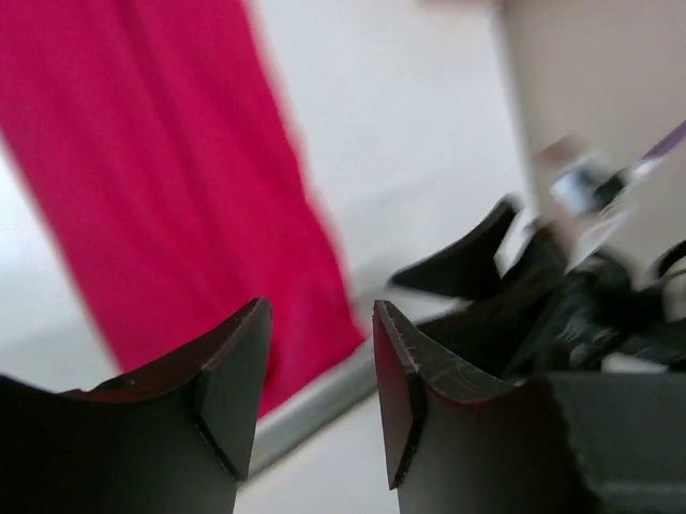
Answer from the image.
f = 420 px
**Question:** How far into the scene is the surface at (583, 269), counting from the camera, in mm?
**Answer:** About 261 millimetres

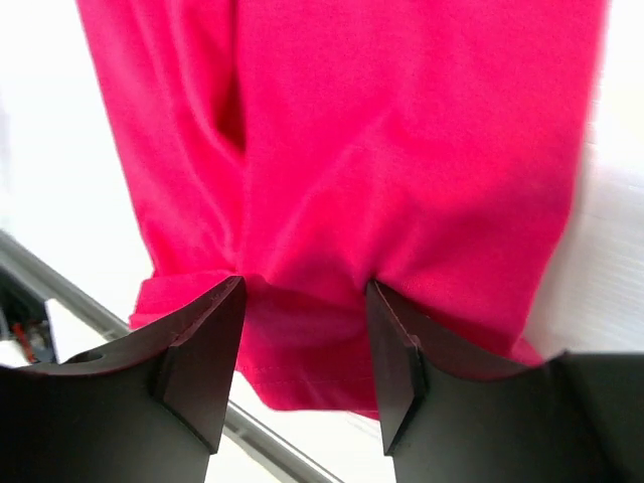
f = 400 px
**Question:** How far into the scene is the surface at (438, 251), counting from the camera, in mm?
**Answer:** About 122 millimetres

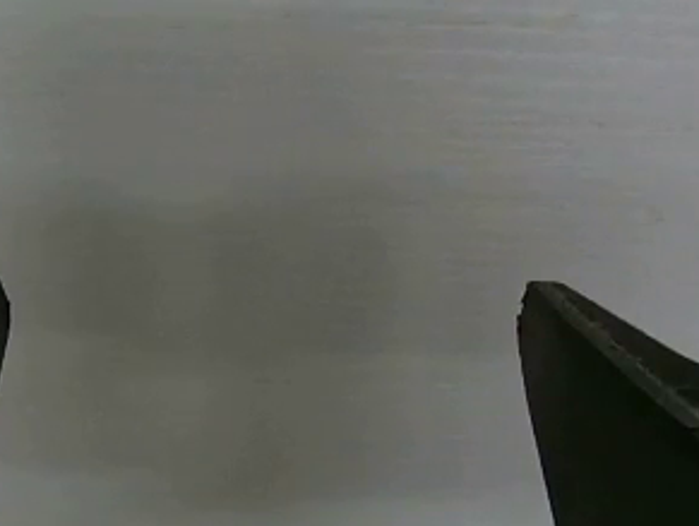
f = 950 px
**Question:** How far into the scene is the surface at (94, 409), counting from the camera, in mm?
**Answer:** About 237 millimetres

